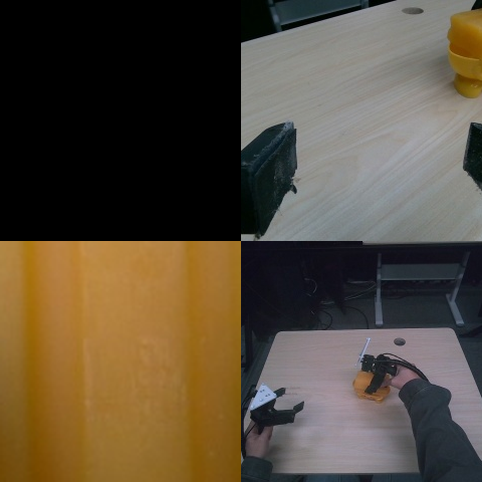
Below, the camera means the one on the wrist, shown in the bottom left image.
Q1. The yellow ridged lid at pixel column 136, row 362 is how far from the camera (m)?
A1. approx. 0.077 metres

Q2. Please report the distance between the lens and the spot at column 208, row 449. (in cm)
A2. approx. 8.2 centimetres

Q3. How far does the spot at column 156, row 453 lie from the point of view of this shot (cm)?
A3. approx. 7.9 centimetres

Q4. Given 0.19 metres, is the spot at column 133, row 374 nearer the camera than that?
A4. yes

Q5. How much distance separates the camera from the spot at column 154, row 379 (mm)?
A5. approx. 78 millimetres

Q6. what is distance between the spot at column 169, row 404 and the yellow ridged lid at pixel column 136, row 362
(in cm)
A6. approx. 0.9 centimetres

